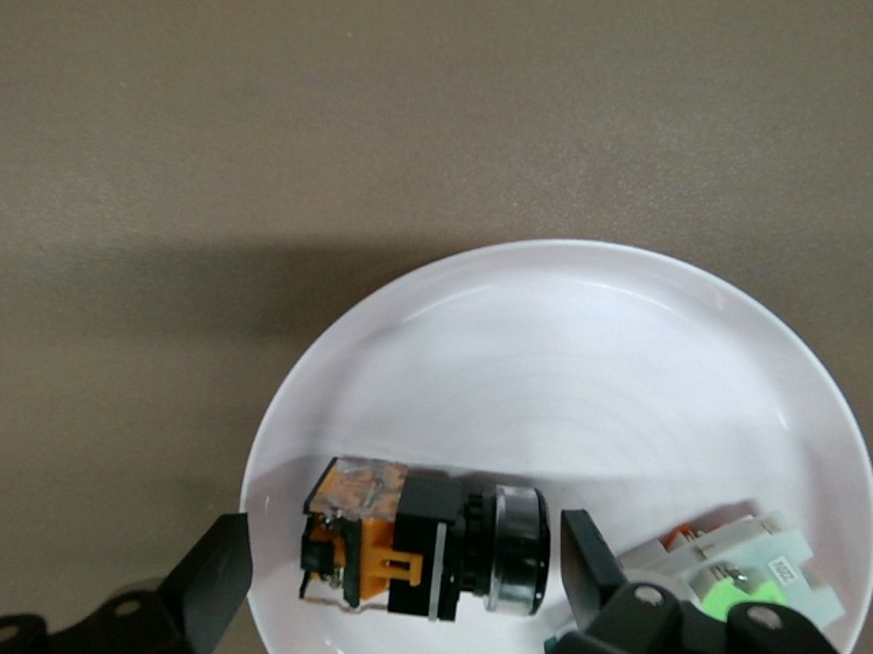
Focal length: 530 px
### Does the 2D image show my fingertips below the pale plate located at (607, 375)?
yes

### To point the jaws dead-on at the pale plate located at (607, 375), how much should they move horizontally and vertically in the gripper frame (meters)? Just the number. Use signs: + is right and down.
[0.061, -0.046]

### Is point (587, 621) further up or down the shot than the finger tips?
down

